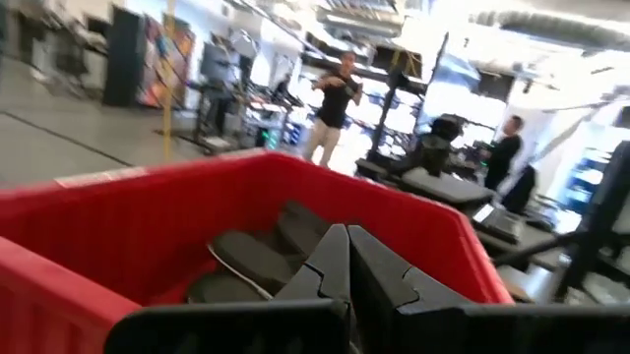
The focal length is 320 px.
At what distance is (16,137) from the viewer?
312.3 centimetres

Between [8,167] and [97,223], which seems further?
[8,167]

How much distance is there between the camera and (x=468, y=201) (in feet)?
3.947

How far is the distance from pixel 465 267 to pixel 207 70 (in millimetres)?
4245

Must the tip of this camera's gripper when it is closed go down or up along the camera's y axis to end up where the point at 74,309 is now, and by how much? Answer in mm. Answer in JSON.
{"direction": "down", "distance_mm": 50}

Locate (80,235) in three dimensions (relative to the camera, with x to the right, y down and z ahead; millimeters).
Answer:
(-223, 52, 297)

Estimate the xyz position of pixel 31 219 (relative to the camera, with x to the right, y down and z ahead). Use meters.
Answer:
(-0.230, 0.032, 0.254)

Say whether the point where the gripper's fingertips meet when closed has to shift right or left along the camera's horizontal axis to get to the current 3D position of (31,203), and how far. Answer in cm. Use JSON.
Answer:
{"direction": "left", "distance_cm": 24.2}

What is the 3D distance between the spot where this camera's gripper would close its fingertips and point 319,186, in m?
0.582

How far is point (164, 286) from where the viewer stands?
1.438ft

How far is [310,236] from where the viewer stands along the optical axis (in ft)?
1.762

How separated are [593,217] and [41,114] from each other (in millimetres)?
5354

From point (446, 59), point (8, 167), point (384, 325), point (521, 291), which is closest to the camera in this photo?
point (384, 325)

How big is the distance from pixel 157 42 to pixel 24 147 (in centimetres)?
336.7

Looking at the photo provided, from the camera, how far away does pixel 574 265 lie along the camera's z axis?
0.681m

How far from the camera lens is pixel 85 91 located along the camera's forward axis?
5512 mm

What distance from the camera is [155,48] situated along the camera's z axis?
18.151ft

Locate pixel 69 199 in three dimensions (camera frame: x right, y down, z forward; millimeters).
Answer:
(-221, 17, 281)

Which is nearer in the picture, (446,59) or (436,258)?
(436,258)

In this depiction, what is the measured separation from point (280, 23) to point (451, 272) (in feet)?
19.716

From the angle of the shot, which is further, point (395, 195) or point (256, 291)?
point (395, 195)

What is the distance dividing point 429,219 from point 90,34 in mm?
6797

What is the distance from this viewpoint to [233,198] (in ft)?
1.889

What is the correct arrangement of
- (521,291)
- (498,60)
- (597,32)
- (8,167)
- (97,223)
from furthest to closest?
1. (498,60)
2. (597,32)
3. (8,167)
4. (521,291)
5. (97,223)

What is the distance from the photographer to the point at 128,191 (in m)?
0.343

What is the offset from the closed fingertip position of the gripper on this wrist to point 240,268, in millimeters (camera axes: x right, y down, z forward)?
(-109, 95, 299)

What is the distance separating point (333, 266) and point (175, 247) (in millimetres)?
427
